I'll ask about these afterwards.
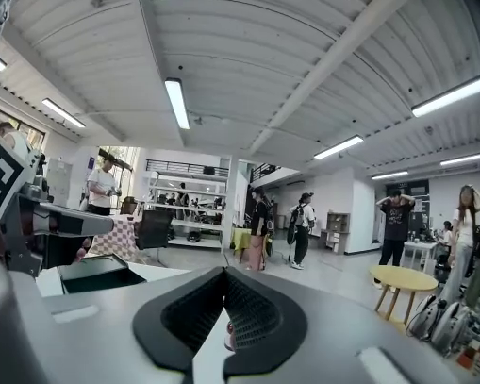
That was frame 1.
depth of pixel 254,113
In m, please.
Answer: 2.65
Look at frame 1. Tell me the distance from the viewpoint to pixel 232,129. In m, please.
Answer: 3.30
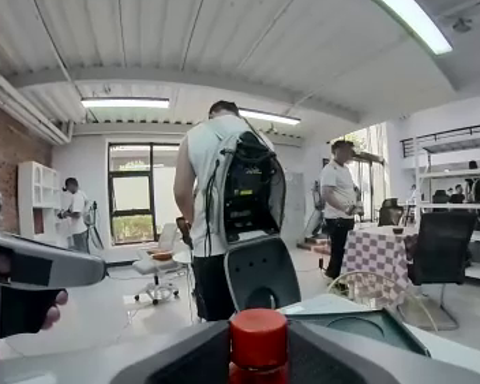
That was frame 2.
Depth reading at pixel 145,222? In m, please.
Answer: 4.81
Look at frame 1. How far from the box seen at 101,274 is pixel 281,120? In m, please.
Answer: 2.97
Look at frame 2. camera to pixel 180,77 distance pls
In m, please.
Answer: 2.76
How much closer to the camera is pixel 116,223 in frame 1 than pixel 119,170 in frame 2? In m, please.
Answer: 2.99
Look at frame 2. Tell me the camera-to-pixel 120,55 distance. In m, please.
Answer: 2.27
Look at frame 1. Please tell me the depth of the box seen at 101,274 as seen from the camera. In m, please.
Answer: 0.30
